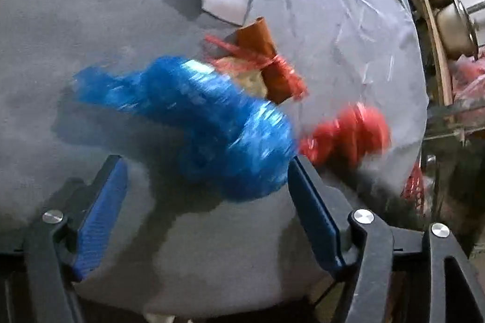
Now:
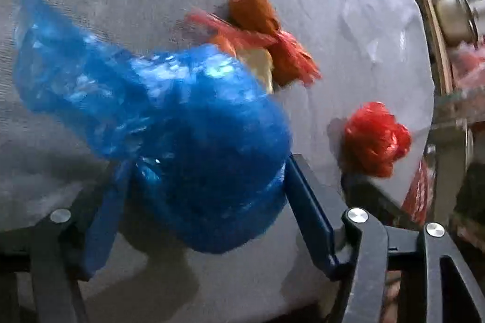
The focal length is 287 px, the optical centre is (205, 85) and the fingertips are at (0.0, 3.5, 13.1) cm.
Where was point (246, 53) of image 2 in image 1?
[246, 75]
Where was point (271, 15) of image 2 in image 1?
[270, 40]
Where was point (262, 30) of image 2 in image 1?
[262, 51]
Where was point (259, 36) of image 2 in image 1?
[259, 56]
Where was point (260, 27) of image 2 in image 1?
[260, 49]
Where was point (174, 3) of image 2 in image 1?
[186, 43]
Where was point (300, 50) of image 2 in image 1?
[293, 72]
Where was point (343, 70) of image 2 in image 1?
[334, 90]
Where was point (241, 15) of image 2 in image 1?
[245, 38]
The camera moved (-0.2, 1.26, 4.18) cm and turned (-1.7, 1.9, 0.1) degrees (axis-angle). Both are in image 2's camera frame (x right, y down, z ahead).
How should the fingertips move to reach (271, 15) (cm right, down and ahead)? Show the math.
Same point in image 1: (270, 40)
Lens distortion: too large to triangulate
Depth by eye ≈ 16.1 cm
Right of the camera ≈ 3.9 cm
Down from the camera ≈ -4.1 cm
From the fingertips = (right, down, depth) − fingertips = (3.9, -4.1, 16.1) − (0.0, 3.5, 13.1) = (3.9, -7.6, 3.0) cm
Between the fingers? no
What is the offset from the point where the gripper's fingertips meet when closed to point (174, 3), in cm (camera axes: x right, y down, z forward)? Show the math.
Same point in image 1: (186, 43)
Lens distortion: too large to triangulate
Depth by eye ≈ 16.4 cm
Right of the camera ≈ -1.8 cm
Down from the camera ≈ -4.9 cm
From the fingertips = (right, down, depth) − fingertips = (-1.8, -4.9, 16.4) − (0.0, 3.5, 13.1) = (-1.8, -8.4, 3.3) cm
Between the fingers? no
